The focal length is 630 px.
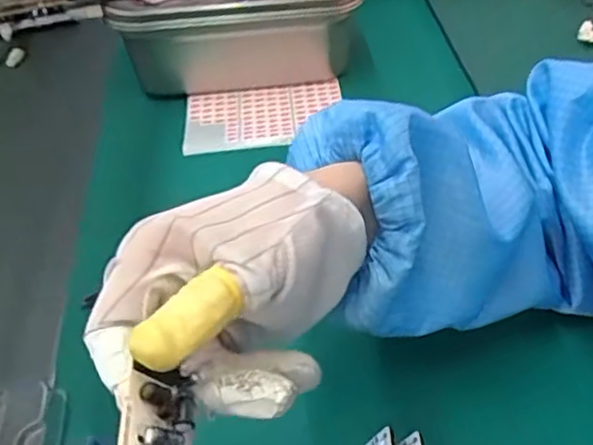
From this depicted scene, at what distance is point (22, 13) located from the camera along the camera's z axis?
83.9 centimetres

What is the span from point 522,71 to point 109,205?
1.498 feet

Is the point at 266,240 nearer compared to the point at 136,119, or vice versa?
the point at 266,240

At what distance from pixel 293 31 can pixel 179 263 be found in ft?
1.448

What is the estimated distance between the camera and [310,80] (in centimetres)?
69.1

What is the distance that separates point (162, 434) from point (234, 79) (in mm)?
518

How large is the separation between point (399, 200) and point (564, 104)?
5.68 inches

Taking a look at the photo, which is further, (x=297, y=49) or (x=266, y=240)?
(x=297, y=49)

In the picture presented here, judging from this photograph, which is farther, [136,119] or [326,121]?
[136,119]

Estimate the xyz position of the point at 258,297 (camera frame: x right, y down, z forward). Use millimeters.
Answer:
(-13, 27, 223)

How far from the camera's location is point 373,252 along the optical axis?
0.975 ft

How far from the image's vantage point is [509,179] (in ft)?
1.116

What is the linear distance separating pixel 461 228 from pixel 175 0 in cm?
40.4

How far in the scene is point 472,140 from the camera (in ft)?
1.204

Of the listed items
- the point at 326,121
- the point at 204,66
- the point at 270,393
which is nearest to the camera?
the point at 270,393

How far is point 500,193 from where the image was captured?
1.108ft

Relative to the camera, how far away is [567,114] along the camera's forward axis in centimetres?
35.3

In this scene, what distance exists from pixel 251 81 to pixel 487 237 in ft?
1.382

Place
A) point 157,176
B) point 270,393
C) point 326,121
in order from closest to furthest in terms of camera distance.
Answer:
1. point 270,393
2. point 326,121
3. point 157,176

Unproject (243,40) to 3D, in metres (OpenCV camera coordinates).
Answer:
(-0.047, -0.167, 0.627)

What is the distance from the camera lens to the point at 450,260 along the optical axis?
313 mm

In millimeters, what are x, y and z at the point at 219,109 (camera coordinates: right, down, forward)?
(-71, -105, 635)

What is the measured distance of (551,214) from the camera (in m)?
0.363
